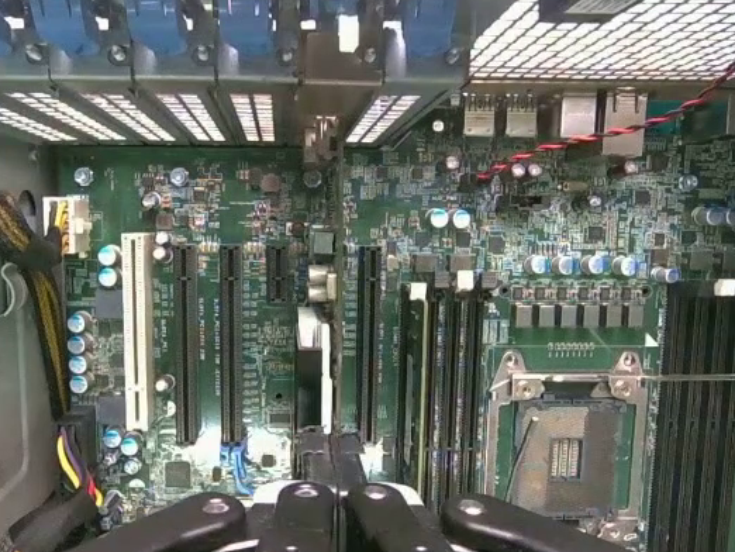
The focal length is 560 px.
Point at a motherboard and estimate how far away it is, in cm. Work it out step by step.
Position in the image: (406, 302)
Opposite edges: (66, 303), (689, 339)
Size in the image = sqrt((689 - 66)^2 + (339 - 303)^2) = 624 px
Physical size ≈ 28.3 cm
Distance = focal length * physical size / size in the image = 560 * 28.3 / 624 = 25.4 cm
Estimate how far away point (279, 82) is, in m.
0.138
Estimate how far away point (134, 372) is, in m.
0.238
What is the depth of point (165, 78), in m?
0.136
